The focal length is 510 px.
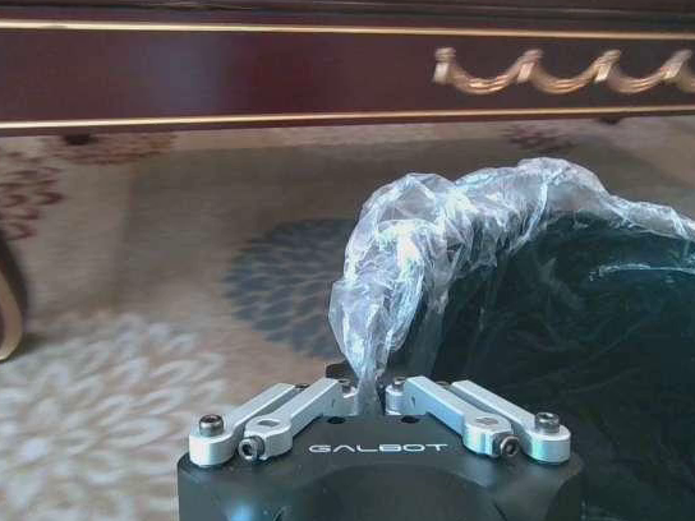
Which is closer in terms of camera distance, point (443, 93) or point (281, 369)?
point (443, 93)

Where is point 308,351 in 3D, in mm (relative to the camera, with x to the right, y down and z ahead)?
(-54, 125, 692)

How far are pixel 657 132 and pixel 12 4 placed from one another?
5.523ft

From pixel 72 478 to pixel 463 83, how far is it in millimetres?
602

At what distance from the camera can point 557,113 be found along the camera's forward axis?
63.8 cm

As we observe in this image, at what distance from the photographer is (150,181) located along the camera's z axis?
1035 millimetres

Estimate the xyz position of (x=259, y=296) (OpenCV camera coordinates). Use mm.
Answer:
(-135, 56, 775)

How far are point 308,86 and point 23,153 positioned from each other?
2.902 feet

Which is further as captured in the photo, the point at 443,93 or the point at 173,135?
the point at 173,135

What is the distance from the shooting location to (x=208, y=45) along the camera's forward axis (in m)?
0.469

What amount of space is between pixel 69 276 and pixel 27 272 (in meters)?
0.069

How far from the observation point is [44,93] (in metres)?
0.453

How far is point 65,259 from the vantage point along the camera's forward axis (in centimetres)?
80.1

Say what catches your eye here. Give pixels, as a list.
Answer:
- liner (436, 244)

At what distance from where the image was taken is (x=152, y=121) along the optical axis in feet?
1.627

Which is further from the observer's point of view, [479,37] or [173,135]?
[173,135]

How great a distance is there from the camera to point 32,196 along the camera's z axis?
37.41 inches

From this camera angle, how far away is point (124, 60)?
45.6cm
